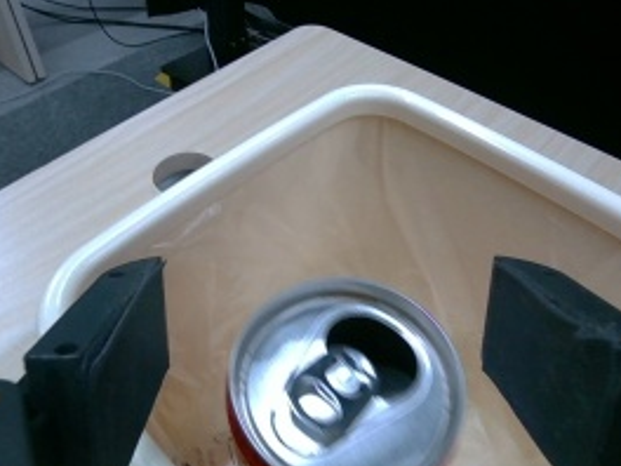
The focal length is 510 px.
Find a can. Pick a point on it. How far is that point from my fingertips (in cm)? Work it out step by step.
Where the fingertips would meet: pixel (332, 290), depth ≈ 11.4 cm
Can: pixel (346, 382), depth ≈ 11.6 cm
Ahead = object depth - fingertip depth = 11.6 - 11.4 = 0.2 cm
Right of the fingertips ≈ 0.3 cm
Down from the fingertips ≈ 2.1 cm
Straight-line distance = √(ahead² + right² + down²) = √(0.2² + 0.3² + 2.1²) = 2.1 cm
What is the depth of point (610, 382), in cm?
6.8
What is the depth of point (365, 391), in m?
0.115
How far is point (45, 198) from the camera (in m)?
0.360
